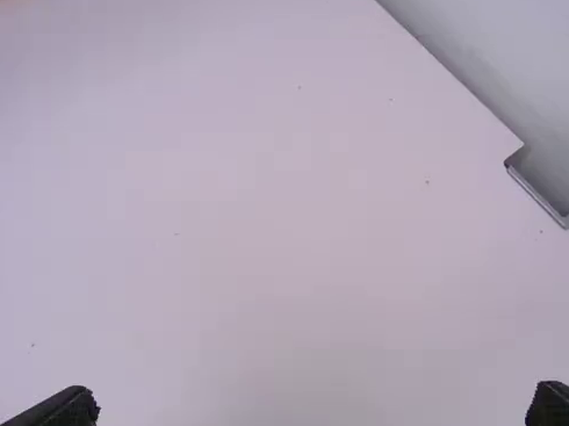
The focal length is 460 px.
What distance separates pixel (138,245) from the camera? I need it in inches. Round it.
Roughly 11 in.
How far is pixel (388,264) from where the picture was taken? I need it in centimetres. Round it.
28 cm, roughly.
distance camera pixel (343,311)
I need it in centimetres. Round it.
It's roughly 27 cm from the lens.
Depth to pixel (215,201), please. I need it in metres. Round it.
Roughly 0.29 m.
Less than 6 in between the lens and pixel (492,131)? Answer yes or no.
no
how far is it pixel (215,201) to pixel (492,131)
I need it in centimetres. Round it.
Approximately 21 cm.
